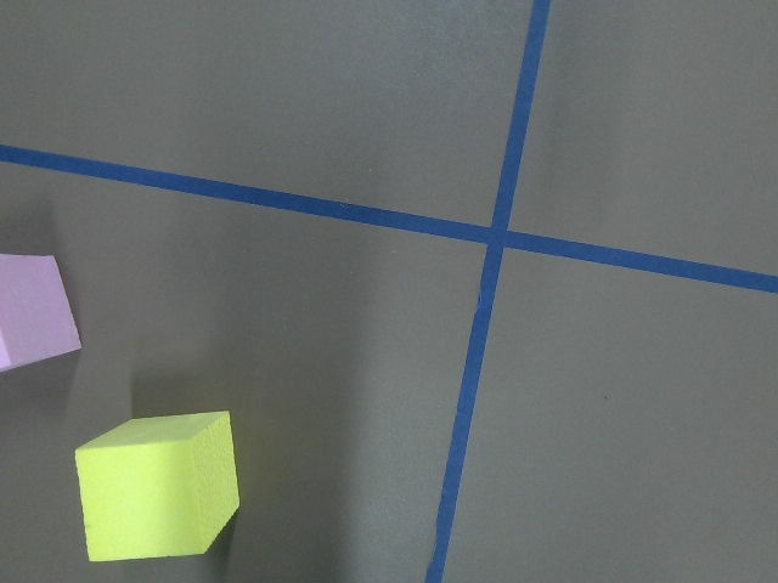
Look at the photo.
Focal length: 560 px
1. Exceeds 20 centimeters in width: the yellow block @ [157, 485]? Answer yes or no.
No
2. Tell me the distance from the viewpoint to the light pink block @ [34, 309].
31.7 centimeters
3. Give the depth of the yellow block @ [157, 485] relative to the camera.
28.5 centimeters
